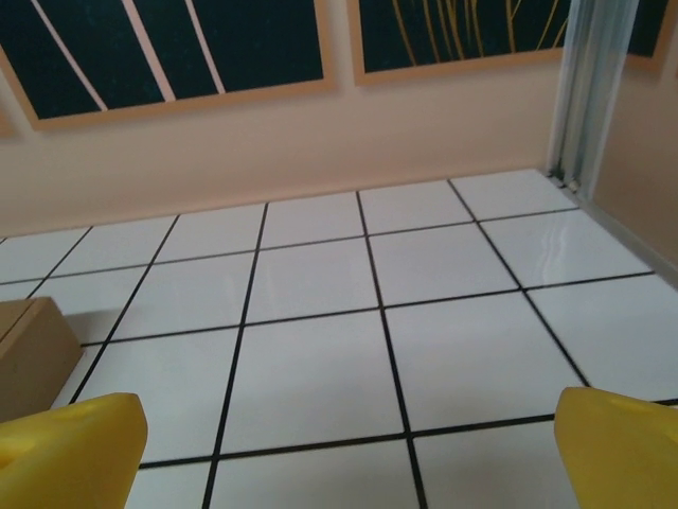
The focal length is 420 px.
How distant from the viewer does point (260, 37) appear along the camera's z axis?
411mm

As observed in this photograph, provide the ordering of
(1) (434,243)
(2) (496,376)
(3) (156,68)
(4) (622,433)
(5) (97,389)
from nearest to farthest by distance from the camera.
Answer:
(4) (622,433) < (2) (496,376) < (5) (97,389) < (1) (434,243) < (3) (156,68)

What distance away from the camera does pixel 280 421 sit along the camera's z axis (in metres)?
0.227

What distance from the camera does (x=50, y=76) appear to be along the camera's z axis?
420mm

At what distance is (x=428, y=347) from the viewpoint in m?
0.259

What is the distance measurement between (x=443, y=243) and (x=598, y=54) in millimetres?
256

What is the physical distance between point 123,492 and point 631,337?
27.1 centimetres

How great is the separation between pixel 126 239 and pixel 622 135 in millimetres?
509

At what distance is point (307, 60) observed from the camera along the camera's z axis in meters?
0.425

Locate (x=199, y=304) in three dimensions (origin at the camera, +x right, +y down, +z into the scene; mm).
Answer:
(-108, 36, 323)

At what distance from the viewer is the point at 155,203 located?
0.494 meters

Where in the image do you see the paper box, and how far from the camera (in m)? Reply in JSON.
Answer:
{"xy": [25, 350], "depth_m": 0.240}

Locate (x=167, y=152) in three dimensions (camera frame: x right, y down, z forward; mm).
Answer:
(-191, -119, 465)

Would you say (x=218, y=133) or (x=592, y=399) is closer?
(x=592, y=399)

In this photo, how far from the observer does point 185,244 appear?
0.405 metres

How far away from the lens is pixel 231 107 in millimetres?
444

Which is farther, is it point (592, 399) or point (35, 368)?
point (35, 368)

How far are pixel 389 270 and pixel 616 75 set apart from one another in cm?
30.5
